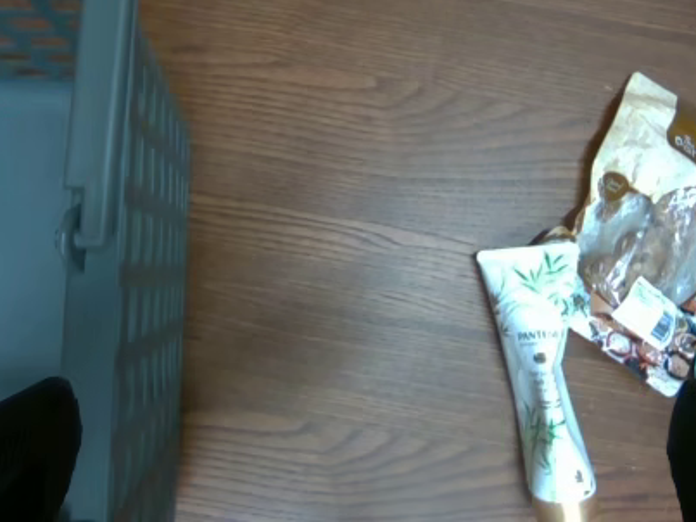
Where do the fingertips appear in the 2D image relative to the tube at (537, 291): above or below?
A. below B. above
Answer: A.
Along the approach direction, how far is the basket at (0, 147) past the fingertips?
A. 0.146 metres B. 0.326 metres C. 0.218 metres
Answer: B.
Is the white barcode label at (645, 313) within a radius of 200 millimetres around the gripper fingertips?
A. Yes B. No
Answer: B.
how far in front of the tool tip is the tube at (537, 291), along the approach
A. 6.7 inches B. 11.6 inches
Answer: B.
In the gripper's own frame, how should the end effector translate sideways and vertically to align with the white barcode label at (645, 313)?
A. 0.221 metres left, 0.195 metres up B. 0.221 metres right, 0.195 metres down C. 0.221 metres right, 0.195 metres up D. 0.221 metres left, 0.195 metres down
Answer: B.
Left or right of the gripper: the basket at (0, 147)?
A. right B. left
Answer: B.
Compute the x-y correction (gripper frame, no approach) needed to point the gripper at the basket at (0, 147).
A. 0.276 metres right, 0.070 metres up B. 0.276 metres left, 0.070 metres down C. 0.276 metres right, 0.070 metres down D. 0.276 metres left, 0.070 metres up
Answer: B.
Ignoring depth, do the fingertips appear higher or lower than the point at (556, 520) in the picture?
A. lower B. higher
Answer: B.
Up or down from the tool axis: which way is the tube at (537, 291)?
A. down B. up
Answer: A.
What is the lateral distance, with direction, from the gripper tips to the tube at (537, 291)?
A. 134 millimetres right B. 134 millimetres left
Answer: A.
